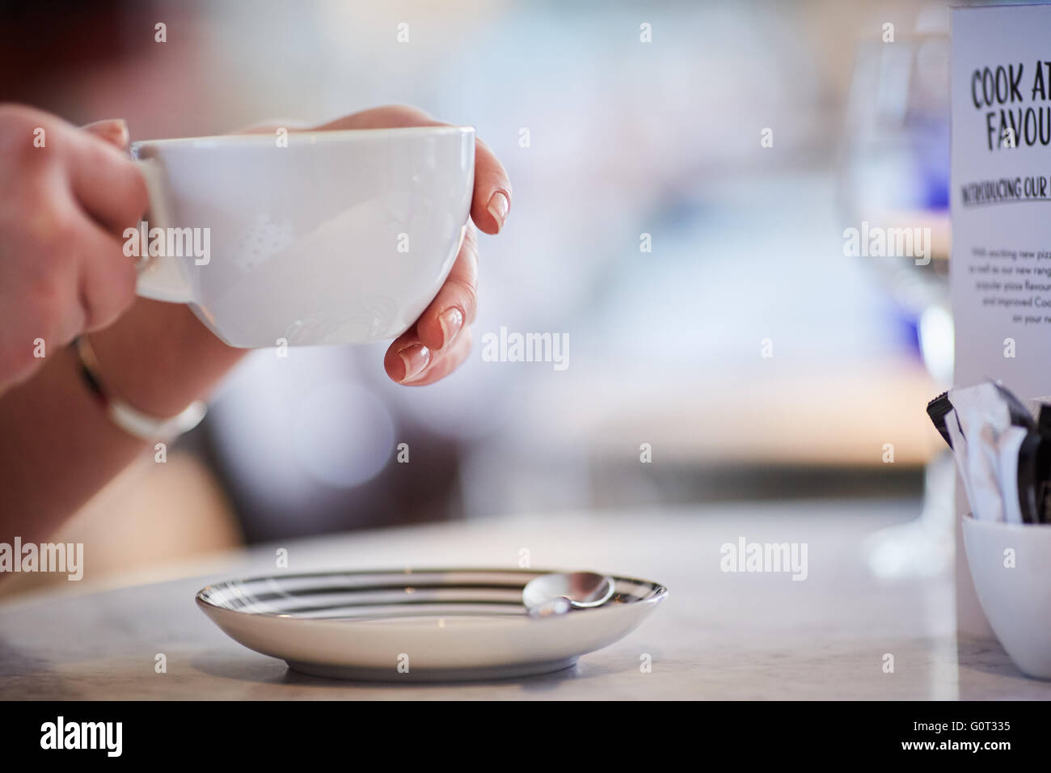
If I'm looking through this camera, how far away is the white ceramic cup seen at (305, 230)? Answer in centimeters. 51.0
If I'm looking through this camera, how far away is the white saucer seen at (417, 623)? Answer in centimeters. 57.1
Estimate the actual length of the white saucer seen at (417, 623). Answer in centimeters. 13.8
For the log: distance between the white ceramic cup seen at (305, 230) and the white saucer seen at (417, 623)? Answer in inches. 5.6
